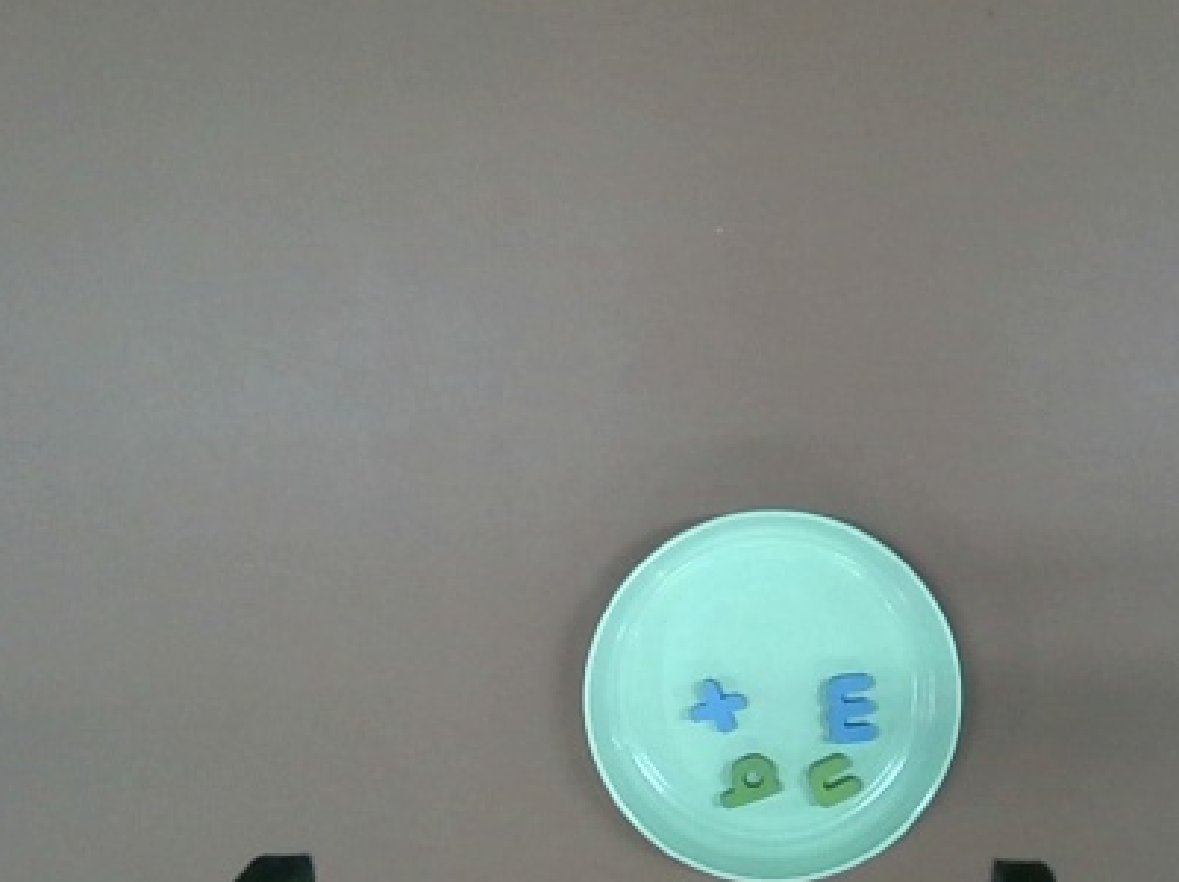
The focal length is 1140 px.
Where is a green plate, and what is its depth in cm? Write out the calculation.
Location: (768, 674)
Edge pixels: (586, 698), (959, 698)
Span in the image = 959 − 586 = 373 px
Physical span ≈ 19.9 cm
Depth = focal length × physical span ÷ span in the image = 1140 × 19.9 ÷ 373 = 60.8 cm
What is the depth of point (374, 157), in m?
0.61
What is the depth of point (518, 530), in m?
0.62
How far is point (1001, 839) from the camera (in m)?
0.63
